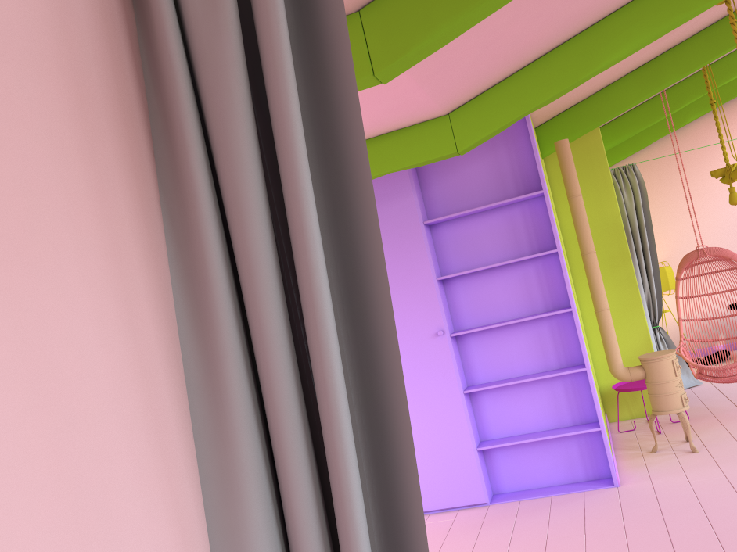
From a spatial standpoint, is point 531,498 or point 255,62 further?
point 531,498

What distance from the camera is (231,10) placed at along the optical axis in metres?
1.06

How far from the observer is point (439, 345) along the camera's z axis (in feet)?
18.4

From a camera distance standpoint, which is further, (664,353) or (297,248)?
(664,353)

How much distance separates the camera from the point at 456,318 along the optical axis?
582 cm

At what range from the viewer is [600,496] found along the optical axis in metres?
5.12

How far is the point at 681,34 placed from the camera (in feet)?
19.4

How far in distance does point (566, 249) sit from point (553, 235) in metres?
1.96

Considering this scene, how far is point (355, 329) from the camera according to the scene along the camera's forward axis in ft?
3.74

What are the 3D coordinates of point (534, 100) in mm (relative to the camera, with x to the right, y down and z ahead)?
(1099, -1160, 4597)

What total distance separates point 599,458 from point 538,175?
2.32 metres

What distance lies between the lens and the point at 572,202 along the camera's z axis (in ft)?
19.8

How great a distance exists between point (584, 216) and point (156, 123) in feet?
17.5

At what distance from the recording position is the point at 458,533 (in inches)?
199

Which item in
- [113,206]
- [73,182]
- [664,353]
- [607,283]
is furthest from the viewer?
[607,283]

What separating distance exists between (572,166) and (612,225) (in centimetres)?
156

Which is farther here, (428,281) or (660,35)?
(428,281)

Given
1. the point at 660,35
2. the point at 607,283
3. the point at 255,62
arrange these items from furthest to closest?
the point at 607,283 → the point at 660,35 → the point at 255,62

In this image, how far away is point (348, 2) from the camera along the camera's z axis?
2.74m

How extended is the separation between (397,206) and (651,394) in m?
2.69

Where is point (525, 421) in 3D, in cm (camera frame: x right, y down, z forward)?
(129, 119, 566)

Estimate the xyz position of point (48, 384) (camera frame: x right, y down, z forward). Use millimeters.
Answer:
(-379, 129, 824)

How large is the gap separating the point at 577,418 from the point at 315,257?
5.00 meters
